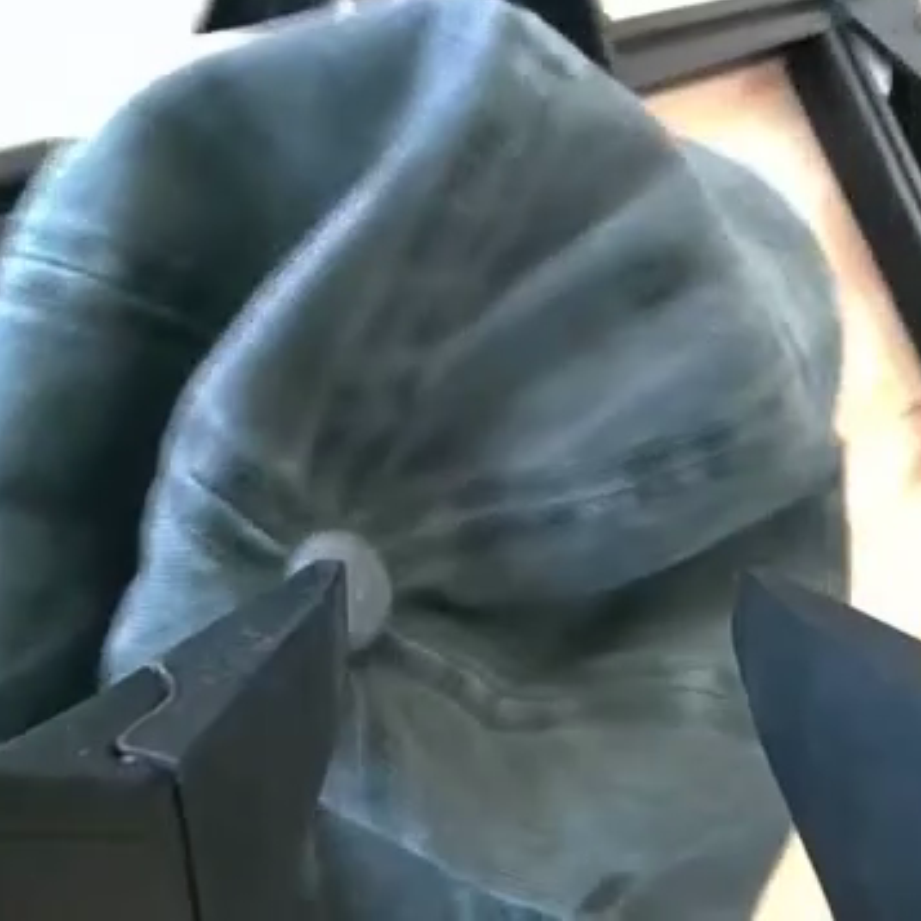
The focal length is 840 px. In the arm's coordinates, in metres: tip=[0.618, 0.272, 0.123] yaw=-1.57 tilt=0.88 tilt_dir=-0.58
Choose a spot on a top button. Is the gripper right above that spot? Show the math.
Top button: pixel (367, 599)
Spot straight below the gripper: (457, 635)
Error right in the picture ≈ -0.020 m
Error up in the picture ≈ 0.002 m
Picture right, in the arm's axes = (cos(yaw), sin(yaw)) = (cos(-1.57), sin(-1.57)) = (0.001, -1.000)
Picture up, in the arm's axes = (-sin(yaw), cos(yaw)) = (1.000, 0.001)
Move = error right × picture right + error up × picture up = -0.020 × (0.001, -1.000) + 0.002 × (1.000, 0.001) = (0.002, 0.020) m
Target = tip + move = (0.618, 0.272) + (0.002, 0.020) = (0.620, 0.292) m
Distance to move = √(0.002² + 0.020²) = 0.02010 m
Lined up (within 0.02 m)? 0.02010 ≥ 0.02, so no
